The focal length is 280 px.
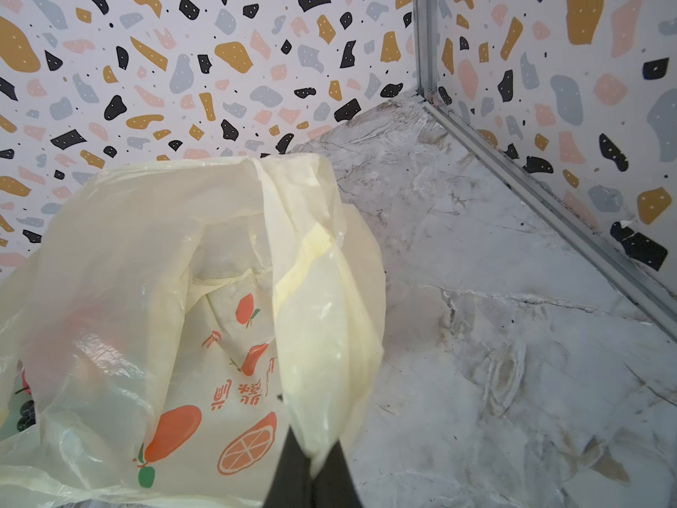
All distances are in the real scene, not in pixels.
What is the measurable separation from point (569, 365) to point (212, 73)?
0.628 meters

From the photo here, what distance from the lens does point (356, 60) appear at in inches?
21.77

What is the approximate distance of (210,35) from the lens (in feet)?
1.484

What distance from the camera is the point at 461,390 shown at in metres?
0.295

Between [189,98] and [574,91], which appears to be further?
[189,98]

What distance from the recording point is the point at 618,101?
31.7cm

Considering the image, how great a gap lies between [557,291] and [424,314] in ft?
0.442

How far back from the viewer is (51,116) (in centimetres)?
44.6

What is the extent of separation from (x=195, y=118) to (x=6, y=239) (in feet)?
1.646

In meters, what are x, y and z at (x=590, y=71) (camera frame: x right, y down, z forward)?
(0.266, -0.181, 0.329)

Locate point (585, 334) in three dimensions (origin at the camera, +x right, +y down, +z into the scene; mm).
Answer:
(234, 72, 297)

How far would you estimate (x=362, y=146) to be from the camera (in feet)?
1.777

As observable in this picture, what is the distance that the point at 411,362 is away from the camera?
32.1cm

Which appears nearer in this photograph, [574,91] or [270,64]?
[574,91]

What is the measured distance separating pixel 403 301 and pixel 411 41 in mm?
483

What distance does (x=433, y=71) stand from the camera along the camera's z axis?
0.587m

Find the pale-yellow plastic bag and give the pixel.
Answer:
(175, 263)

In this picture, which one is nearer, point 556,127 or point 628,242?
point 628,242
